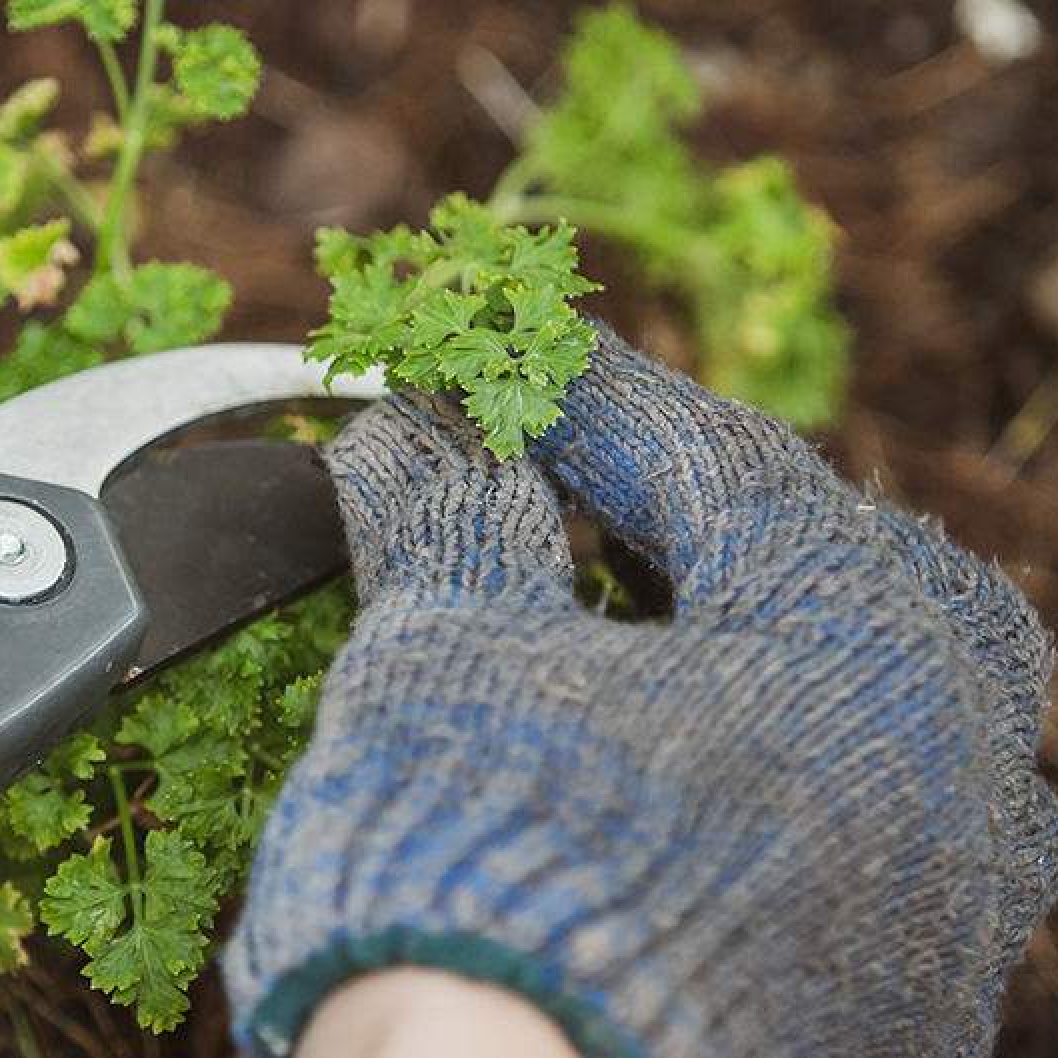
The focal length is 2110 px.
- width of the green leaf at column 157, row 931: 0.023 meters
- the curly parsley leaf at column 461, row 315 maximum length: 0.041 meters
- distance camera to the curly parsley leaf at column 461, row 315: 0.297 meters
